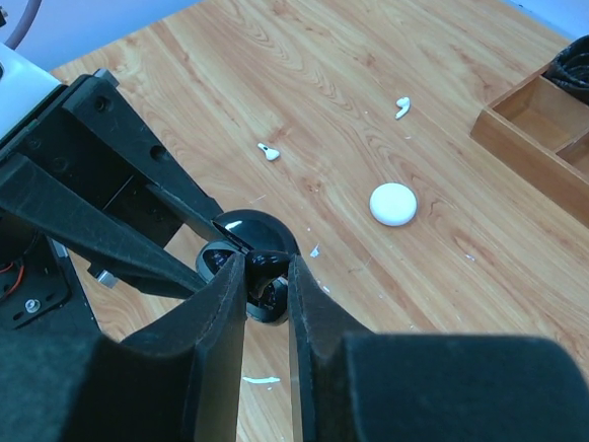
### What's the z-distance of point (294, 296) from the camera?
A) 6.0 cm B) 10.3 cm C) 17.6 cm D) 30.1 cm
B)

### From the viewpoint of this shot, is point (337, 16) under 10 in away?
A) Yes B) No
B)

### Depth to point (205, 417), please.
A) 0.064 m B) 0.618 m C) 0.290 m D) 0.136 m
A)

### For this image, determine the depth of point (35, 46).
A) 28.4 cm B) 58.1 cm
B)

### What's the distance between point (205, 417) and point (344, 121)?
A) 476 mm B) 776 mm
A)

